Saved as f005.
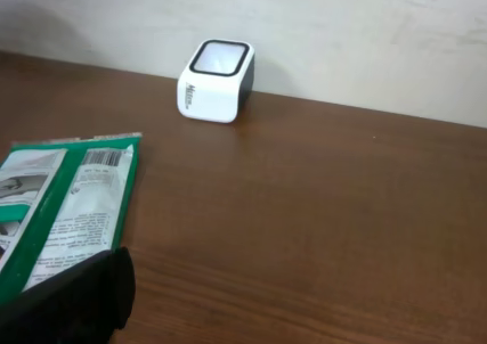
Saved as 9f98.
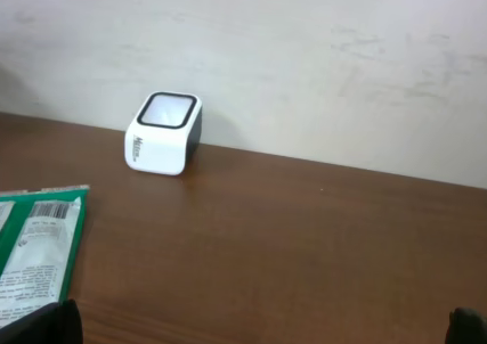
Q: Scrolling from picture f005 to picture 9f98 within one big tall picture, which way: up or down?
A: up
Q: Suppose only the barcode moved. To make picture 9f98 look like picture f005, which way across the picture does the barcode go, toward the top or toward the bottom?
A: toward the top
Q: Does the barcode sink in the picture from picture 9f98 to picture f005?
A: no
